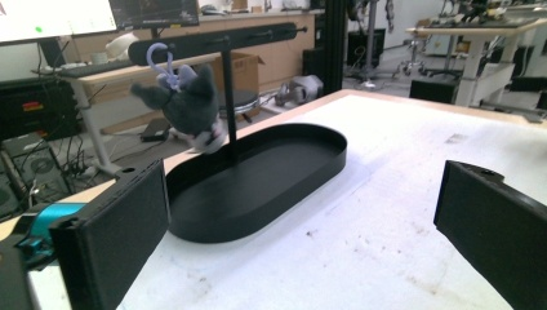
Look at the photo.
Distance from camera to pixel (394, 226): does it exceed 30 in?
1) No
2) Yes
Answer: 1
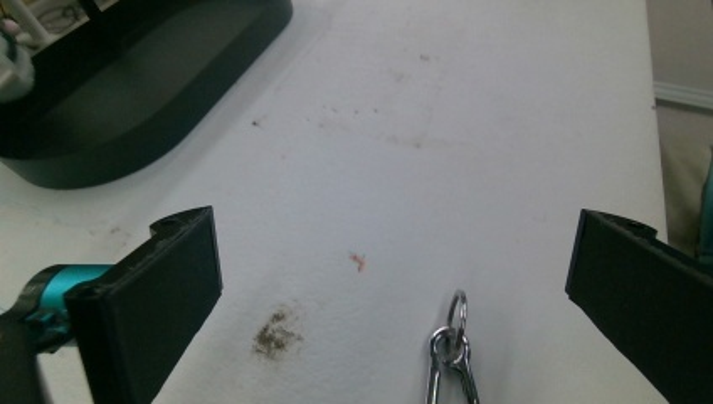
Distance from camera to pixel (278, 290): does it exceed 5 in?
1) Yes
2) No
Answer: 1
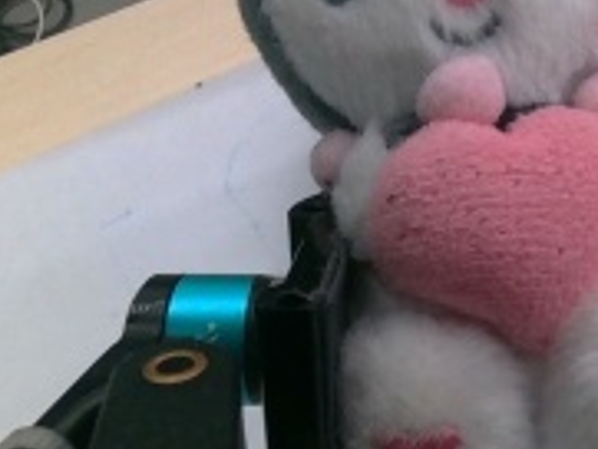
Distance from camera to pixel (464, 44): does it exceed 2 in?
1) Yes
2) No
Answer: 1
